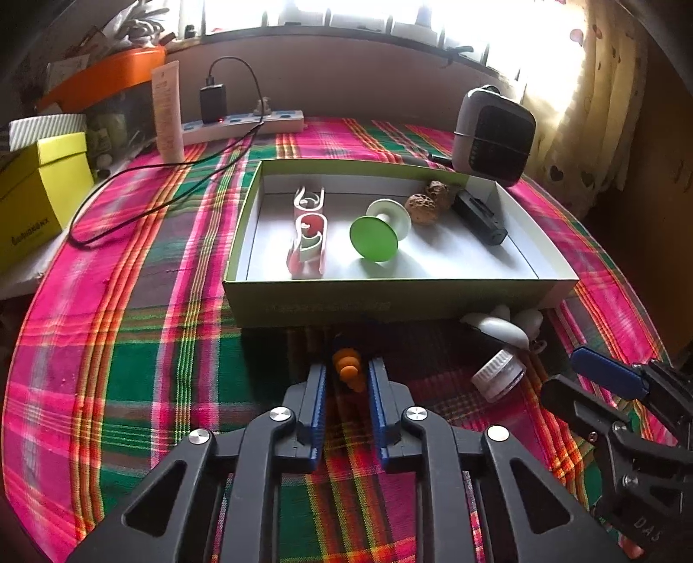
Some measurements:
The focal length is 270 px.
Operator: What's the distance to the spot at pixel (x=388, y=502) from the camera position? Tell me briefly.
Robot: Relative to the camera, the spot at pixel (x=388, y=502) sits at a depth of 8.9 centimeters.
Operator: What's the distance to the spot at pixel (x=457, y=387) from the camera position? Tell me briefly.
Robot: Relative to the camera, the spot at pixel (x=457, y=387) sits at a depth of 12.8 centimeters.
Operator: What's the distance to the spot at pixel (x=321, y=238) from the camera position? Tell me briefly.
Robot: Relative to the camera, the spot at pixel (x=321, y=238) sits at a depth of 16.6 centimeters.
Operator: What's the distance to the spot at pixel (x=185, y=192) from the camera position? Tell me briefly.
Robot: Relative to the camera, the spot at pixel (x=185, y=192) sits at a depth of 22.4 centimeters.
Operator: What's the distance to the spot at pixel (x=171, y=299) from the camera position? Tell me briefly.
Robot: Relative to the camera, the spot at pixel (x=171, y=299) sits at a depth of 14.3 centimeters.
Operator: What's the distance to the spot at pixel (x=212, y=382) from the camera position? Tell me briefly.
Robot: Relative to the camera, the spot at pixel (x=212, y=382) sits at a depth of 11.6 centimeters.
